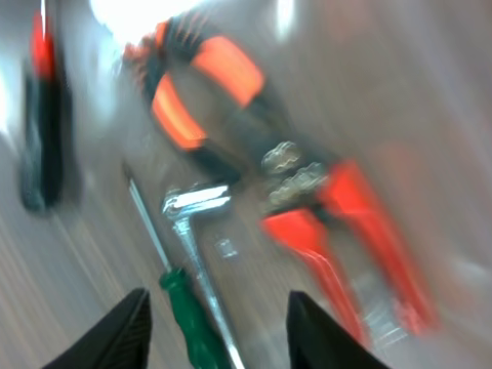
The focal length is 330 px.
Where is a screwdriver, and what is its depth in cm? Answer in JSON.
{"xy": [41, 170], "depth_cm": 17.0}
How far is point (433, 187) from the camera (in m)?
0.18
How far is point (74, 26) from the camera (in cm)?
18.3
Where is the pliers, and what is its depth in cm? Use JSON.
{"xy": [319, 189], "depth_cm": 15.9}
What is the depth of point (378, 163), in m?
0.18
